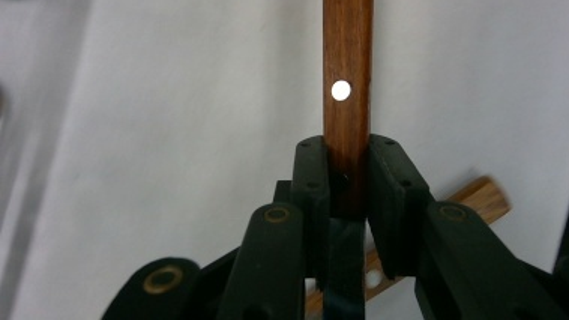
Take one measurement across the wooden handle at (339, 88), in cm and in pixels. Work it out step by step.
Physical size ~ 1.1 cm
Edge pixels: (323, 88), (368, 88)
Size in pixels = 368 - 323 = 45 px
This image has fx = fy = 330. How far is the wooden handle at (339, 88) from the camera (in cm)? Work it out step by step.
Distance from the camera = focal length * physical size / size in pixels = 330 * 1.1 / 45 = 8.1 cm
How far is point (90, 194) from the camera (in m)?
0.133
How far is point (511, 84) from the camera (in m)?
0.134
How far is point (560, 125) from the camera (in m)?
0.134
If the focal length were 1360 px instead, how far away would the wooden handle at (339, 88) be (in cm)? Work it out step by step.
Distance from the camera = focal length * physical size / size in pixels = 1360 * 1.1 / 45 = 33.2 cm
